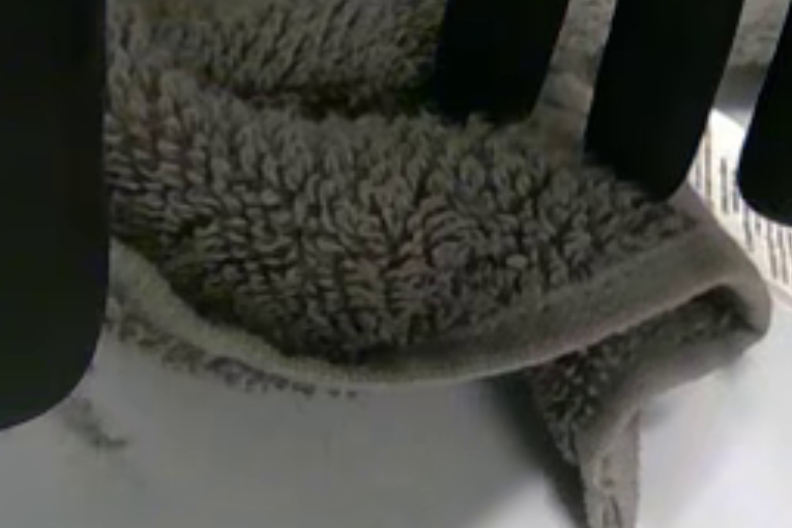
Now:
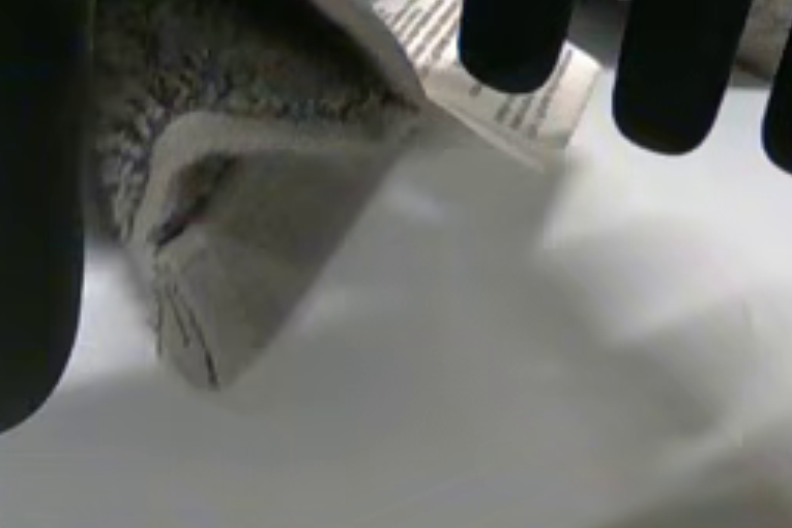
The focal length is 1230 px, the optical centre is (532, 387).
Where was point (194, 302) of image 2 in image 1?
[619, 500]
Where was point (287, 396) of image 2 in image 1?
out of view
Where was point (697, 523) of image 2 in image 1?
out of view
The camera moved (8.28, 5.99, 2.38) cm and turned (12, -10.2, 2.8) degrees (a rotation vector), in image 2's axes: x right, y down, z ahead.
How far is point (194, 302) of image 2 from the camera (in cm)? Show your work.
In image 1: (619, 500)
Lens distortion: small
Without the rotation = (619, 500) rotated by (-12, 10.2, -2.8) degrees = (866, 767)
Shift in x = 866 - 194 = 672 px
Pixels from centre = 866 - 532 = 334 px
Depth = (focal length · move right - pixels from centre · move ahead) / shift = (1230 · 8.28 - 334 · 2.38) / 672 = (10184.4 - 794.92) / 672 = 9389.48 / 672 = 14.0 cm
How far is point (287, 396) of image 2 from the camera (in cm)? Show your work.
In image 1: out of view, so can't triangulate
Depth ≈ 15.0 cm
